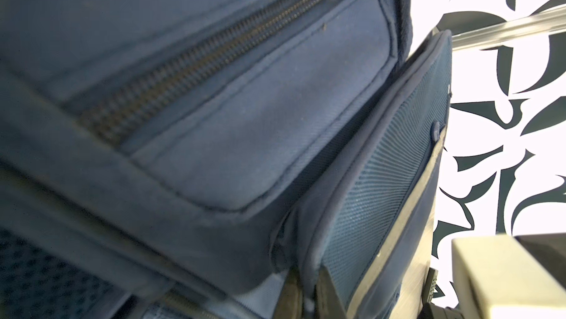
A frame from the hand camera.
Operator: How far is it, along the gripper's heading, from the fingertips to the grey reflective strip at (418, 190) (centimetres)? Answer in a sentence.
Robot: The along-axis distance from the fingertips to the grey reflective strip at (418, 190) works out to 8.4 centimetres.
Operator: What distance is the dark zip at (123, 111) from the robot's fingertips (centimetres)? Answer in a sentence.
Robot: The distance separating the dark zip at (123, 111) from the fingertips is 8.8 centimetres.
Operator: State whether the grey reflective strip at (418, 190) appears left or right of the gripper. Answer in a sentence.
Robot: Aligning the TCP with the grey reflective strip at (418, 190) requires a shift to the right.
